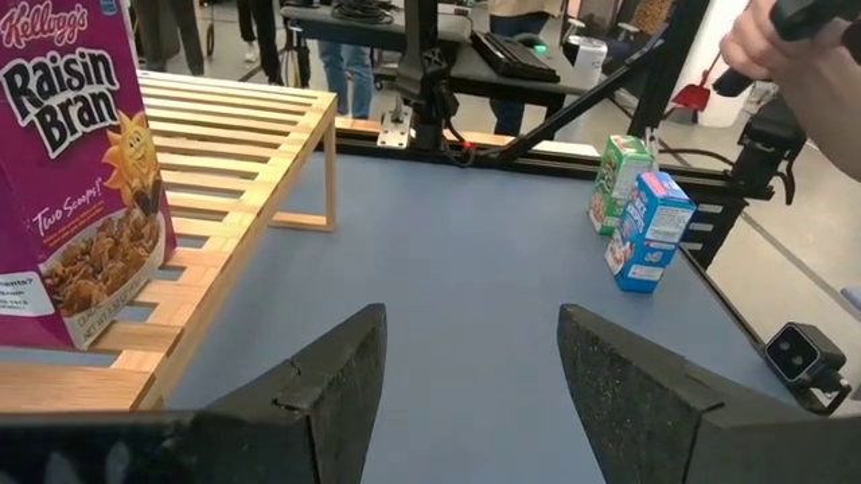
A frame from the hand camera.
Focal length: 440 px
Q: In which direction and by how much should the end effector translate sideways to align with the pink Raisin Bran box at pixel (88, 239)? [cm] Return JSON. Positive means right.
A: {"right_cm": -13.6}
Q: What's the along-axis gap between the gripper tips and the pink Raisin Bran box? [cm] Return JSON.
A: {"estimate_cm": 5.1}
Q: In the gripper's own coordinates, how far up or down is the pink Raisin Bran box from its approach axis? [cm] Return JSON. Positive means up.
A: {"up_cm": 0.4}
